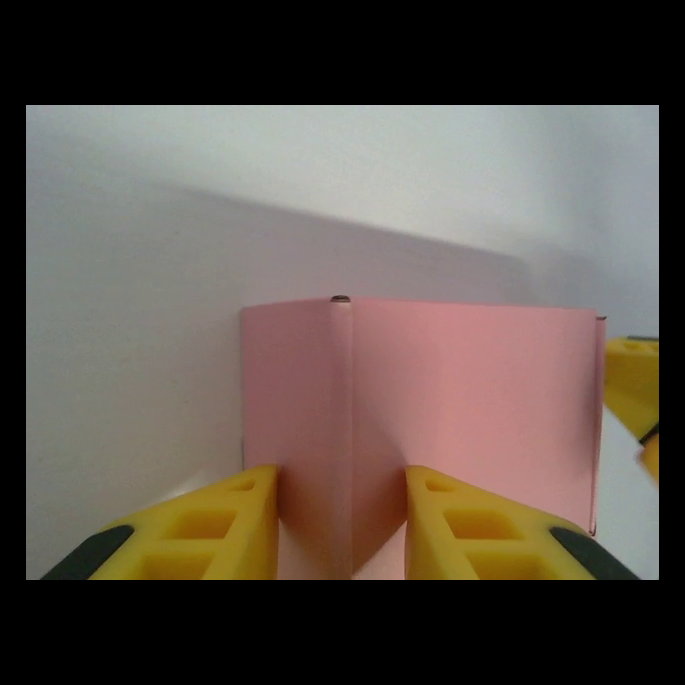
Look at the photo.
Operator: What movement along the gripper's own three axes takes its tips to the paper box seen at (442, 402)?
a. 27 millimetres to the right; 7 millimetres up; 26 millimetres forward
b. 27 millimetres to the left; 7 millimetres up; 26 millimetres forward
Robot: a.
